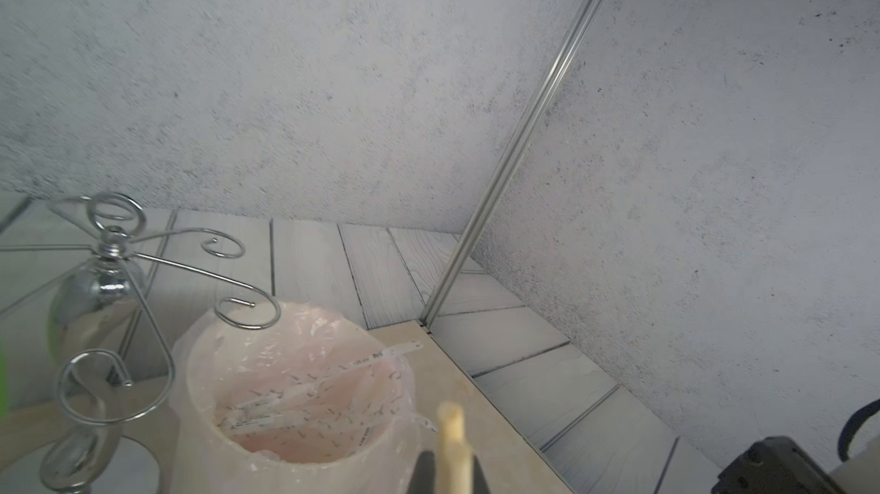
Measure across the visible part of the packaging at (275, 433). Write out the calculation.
Real size ≈ 20.8 cm
Edges: (179, 433), (419, 433)
Apparent size = 419 - 179 = 240 px
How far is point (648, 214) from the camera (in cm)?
69.6
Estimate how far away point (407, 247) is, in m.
0.792
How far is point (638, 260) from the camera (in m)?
0.709
